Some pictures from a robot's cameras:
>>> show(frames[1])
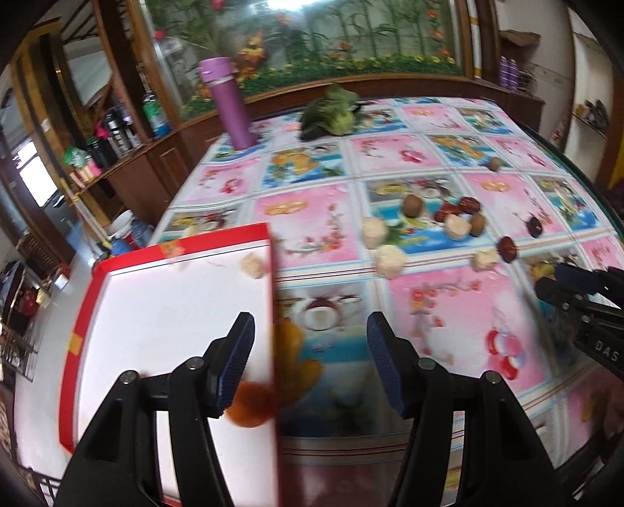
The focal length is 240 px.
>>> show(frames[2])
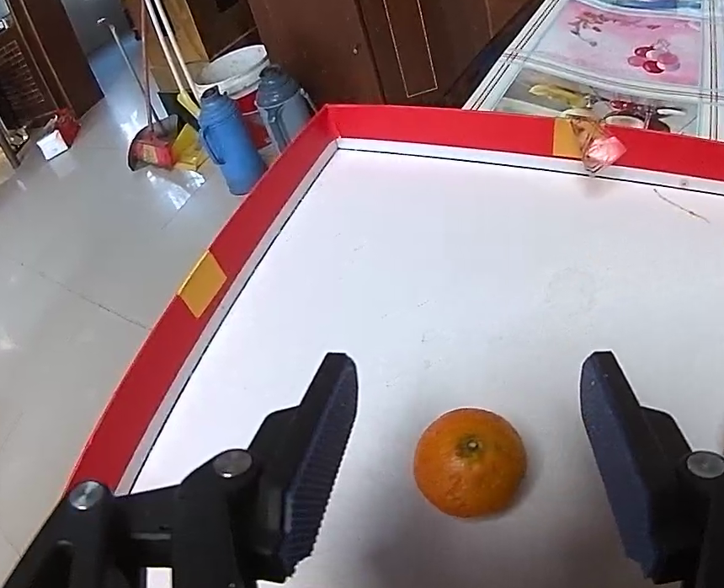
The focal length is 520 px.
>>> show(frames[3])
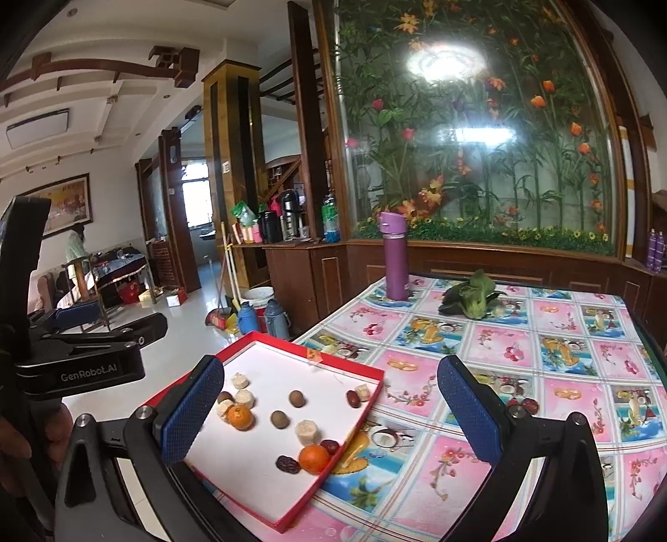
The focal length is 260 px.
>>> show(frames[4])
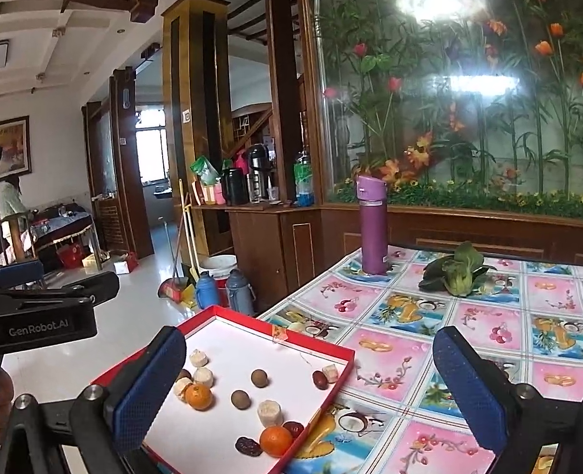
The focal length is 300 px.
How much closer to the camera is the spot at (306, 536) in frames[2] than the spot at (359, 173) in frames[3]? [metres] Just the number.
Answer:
1.457
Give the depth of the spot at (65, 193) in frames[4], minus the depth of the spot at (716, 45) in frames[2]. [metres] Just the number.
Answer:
3.427
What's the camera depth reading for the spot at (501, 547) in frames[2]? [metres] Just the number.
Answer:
0.141
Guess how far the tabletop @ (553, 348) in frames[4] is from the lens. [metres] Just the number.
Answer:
0.296
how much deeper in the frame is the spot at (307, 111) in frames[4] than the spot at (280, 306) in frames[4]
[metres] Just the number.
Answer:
1.051
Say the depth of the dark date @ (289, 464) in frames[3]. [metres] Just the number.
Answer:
0.219
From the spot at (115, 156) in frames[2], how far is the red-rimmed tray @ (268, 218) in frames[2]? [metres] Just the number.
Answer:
2.479
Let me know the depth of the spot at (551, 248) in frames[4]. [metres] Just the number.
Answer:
0.980
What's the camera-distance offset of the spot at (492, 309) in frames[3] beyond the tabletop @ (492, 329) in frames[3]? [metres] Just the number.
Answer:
0.077
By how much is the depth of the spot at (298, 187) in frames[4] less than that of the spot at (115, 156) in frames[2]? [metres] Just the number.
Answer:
0.627
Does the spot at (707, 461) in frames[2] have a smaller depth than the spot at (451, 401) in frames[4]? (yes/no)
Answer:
Yes.
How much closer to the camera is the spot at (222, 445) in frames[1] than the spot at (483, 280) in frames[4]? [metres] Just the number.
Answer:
0.427
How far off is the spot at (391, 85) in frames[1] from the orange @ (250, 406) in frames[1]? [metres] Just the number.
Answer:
1.405
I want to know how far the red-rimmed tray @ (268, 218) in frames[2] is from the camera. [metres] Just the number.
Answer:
0.249
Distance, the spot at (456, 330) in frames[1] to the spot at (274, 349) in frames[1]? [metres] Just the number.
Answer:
0.139
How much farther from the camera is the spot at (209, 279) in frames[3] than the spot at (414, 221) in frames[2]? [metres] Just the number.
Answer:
3.616
